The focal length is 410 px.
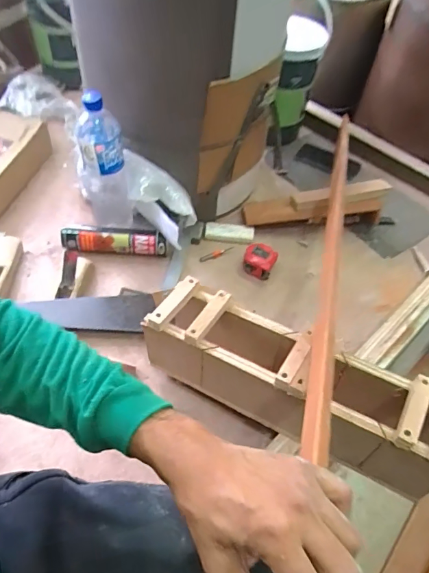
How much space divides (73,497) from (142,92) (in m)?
0.668

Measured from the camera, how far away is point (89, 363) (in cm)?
34.9

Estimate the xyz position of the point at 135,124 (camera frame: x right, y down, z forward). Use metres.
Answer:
(-0.149, -0.276, 0.823)

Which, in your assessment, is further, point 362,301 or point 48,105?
point 48,105

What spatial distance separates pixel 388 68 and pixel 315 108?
17.1 cm

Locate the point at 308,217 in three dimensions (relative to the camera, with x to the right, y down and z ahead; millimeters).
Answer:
(192, -126, 924)

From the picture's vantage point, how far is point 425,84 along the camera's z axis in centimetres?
104.7

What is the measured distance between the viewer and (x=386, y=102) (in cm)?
111.3

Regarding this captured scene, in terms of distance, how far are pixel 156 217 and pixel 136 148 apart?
13.5cm

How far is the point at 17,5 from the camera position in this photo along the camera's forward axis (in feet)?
3.716

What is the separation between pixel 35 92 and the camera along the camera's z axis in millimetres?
1090

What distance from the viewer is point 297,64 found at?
980mm

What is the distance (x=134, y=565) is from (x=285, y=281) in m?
0.597

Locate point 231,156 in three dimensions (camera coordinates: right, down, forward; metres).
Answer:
(0.027, -0.221, 0.828)

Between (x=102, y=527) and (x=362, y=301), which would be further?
(x=362, y=301)

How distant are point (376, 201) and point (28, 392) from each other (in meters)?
0.809

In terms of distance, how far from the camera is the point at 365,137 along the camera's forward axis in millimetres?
1101

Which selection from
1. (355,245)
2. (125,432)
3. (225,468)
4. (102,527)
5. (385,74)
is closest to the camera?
(225,468)

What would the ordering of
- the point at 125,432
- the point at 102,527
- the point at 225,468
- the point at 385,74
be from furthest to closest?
1. the point at 385,74
2. the point at 102,527
3. the point at 125,432
4. the point at 225,468

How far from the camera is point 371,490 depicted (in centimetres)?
91.3

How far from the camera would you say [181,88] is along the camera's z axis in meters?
0.742

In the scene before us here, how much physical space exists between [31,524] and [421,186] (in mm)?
1058

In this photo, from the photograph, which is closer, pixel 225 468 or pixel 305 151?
pixel 225 468
